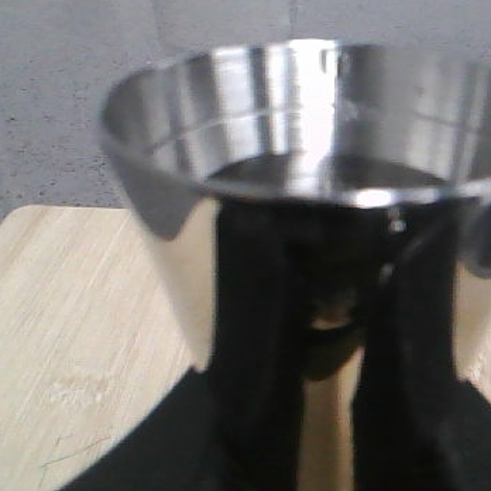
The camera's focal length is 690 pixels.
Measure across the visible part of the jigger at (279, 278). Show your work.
True size ≈ 5.0 cm
Edge pixels: (219, 430), (373, 45)
Size in the image = √((373 - 219)² + (430 - 45)²) = 415 px
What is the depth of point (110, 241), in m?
0.291
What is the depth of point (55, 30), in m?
0.576
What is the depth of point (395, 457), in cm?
6.6
